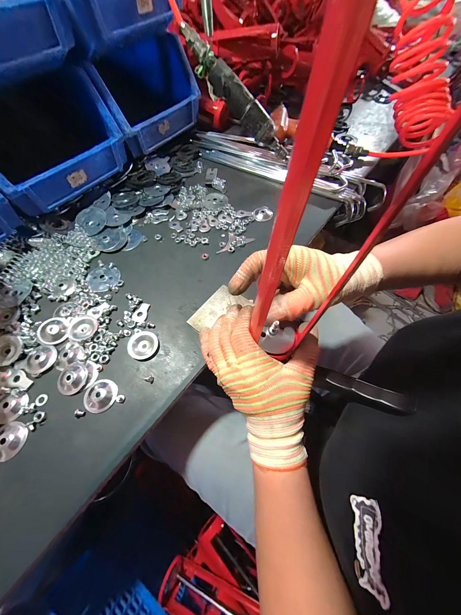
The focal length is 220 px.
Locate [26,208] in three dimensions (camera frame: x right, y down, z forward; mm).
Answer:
(-298, -144, 325)

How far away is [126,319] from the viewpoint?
0.285 meters

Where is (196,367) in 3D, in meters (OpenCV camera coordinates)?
(-0.040, 0.070, 0.260)

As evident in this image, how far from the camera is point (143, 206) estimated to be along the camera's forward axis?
15.31 inches

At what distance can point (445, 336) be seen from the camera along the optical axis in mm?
182

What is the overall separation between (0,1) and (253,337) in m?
0.445

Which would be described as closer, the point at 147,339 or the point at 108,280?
the point at 147,339

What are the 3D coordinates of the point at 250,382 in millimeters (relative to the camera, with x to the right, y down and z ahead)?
(18, 66, 196)

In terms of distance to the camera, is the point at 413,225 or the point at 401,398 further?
the point at 413,225

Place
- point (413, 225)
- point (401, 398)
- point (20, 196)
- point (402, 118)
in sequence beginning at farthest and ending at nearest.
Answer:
point (413, 225)
point (402, 118)
point (20, 196)
point (401, 398)

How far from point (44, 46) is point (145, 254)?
0.272m

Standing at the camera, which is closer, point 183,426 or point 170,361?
point 170,361

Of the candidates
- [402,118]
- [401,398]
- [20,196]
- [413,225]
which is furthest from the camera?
[413,225]

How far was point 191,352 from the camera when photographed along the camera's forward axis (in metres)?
0.269

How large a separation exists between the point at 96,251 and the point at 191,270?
5.91 inches

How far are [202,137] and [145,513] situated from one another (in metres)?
0.857

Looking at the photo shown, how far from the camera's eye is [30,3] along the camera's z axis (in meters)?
0.247

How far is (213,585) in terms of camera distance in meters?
0.341

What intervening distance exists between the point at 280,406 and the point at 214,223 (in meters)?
0.300

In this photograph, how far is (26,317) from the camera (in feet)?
0.934

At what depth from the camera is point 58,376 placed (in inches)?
9.96

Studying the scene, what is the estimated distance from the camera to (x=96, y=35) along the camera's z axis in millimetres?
302

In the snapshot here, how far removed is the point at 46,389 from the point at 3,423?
44 mm
